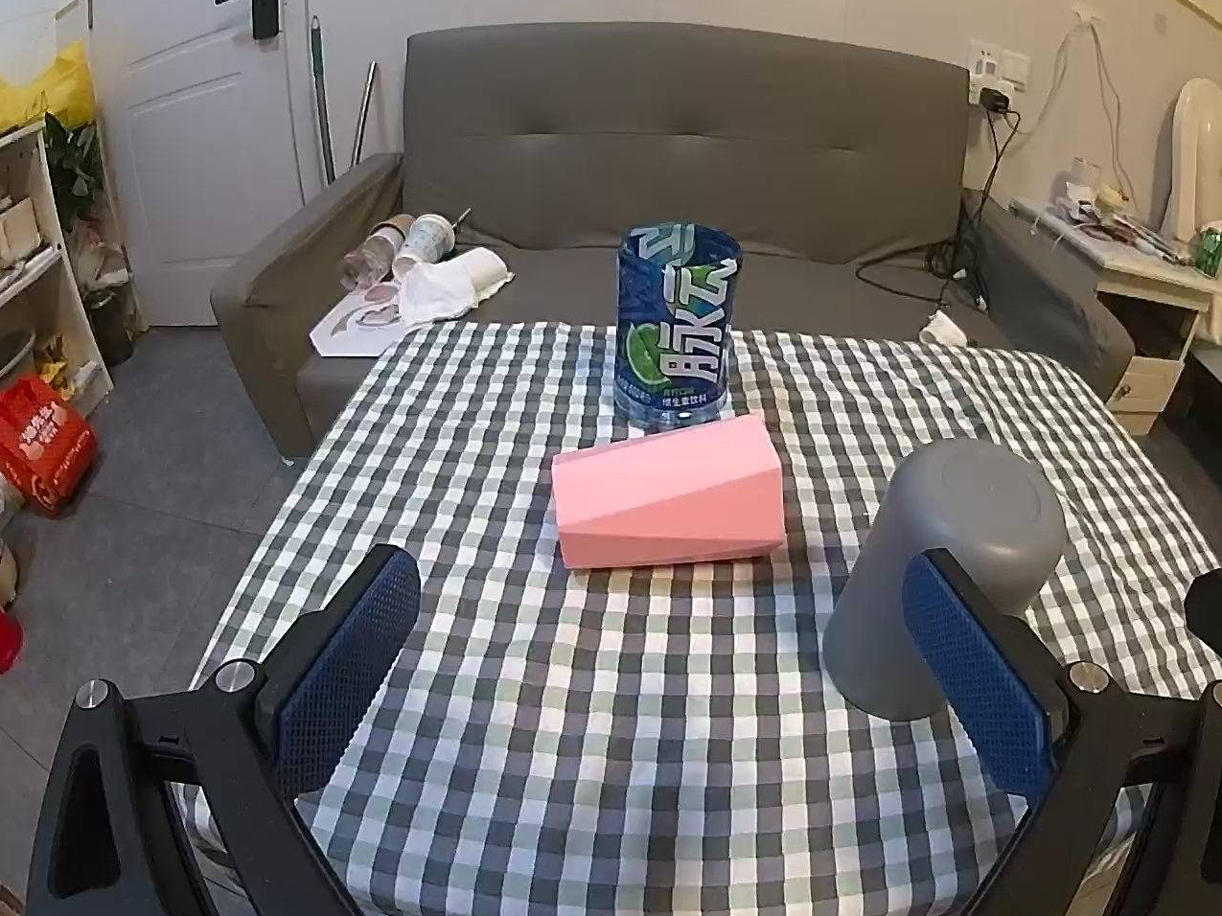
Is the pink box near column 689, row 495 small enough across to fit a 0.1 m opening? -> Yes.
Longest side of the pink box near column 689, row 495 — how long? A rough figure will do. -> ~0.10 m.
